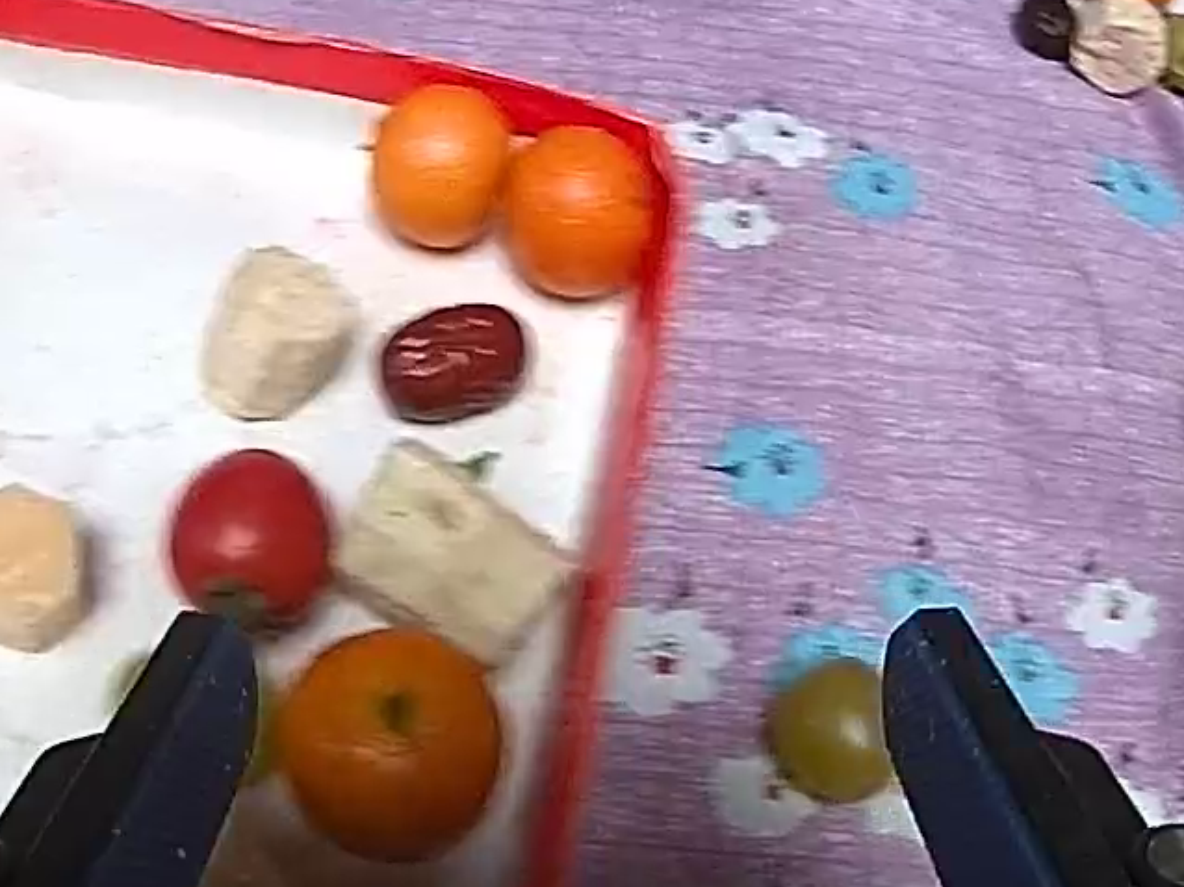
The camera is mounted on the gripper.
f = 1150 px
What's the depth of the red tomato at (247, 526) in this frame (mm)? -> The depth is 177 millimeters.
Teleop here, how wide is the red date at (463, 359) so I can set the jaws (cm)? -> Just about 2.9 centimeters.
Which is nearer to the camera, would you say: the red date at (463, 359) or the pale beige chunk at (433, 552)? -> The pale beige chunk, by the look of it.
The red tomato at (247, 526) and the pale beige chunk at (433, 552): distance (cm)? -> Estimated: 3.0 centimeters.
